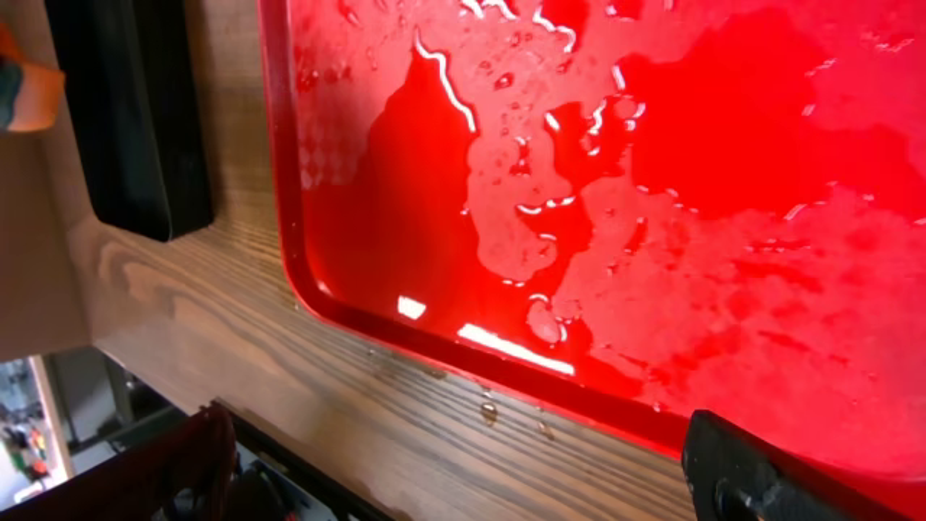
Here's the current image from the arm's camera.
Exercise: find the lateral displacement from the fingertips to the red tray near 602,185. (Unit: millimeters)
69 millimeters to the right
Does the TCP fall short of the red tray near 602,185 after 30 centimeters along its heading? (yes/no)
no
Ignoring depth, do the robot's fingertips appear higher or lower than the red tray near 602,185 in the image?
lower
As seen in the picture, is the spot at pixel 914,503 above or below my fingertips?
below
